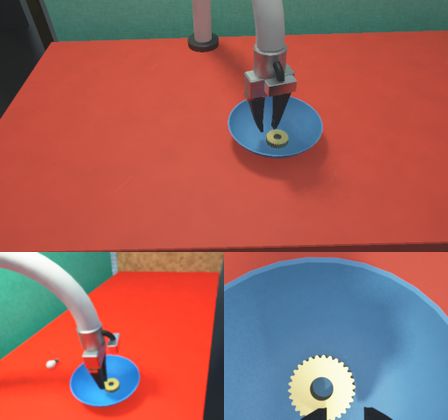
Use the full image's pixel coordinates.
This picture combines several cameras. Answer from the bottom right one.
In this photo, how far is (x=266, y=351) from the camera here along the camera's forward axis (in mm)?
146

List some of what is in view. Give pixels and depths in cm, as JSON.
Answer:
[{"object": "gear", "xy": [307, 393], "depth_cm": 13.6}, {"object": "bowl", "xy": [342, 323], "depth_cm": 14.3}]

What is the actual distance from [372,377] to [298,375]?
0.055 m

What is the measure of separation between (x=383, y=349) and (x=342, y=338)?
3.2 cm

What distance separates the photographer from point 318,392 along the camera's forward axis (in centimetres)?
14.7

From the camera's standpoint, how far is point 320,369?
0.449ft

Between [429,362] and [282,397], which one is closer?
[429,362]

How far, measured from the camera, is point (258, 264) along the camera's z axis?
0.160 metres

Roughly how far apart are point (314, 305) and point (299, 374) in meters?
0.050

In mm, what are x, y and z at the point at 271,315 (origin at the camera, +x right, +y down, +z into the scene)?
(-44, -14, 137)

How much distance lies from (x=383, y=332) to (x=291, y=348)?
0.070 m

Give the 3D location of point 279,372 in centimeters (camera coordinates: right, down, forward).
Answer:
(-4.3, 2.8, 14.9)

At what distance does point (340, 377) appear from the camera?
13.6cm

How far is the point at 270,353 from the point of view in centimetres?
14.8

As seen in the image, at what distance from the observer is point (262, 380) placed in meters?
0.149

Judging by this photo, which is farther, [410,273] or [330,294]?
[410,273]

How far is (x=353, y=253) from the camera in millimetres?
156
